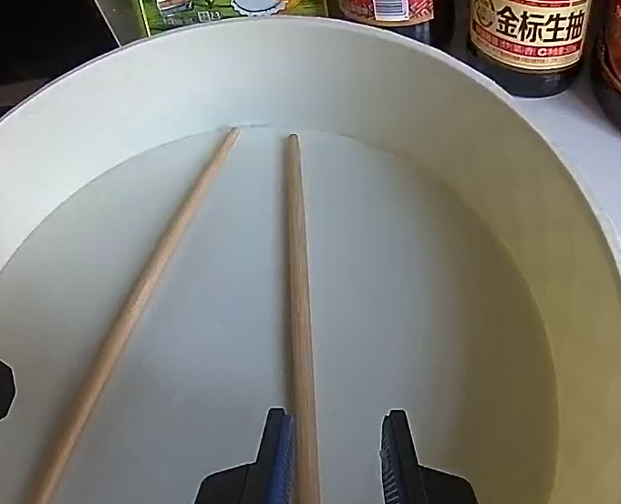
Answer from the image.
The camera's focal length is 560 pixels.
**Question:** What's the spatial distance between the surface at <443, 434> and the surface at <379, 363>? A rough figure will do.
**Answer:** 0.03 m

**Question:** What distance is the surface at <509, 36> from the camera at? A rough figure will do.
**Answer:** 0.25 m

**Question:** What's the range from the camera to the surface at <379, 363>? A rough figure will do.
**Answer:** 0.19 m

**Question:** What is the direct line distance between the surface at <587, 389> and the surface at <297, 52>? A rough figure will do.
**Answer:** 0.17 m

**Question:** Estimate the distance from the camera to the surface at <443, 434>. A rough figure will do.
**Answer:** 0.18 m

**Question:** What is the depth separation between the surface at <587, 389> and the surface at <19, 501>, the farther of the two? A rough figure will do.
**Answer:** 0.04 m

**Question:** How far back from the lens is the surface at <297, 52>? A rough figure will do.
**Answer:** 0.22 m

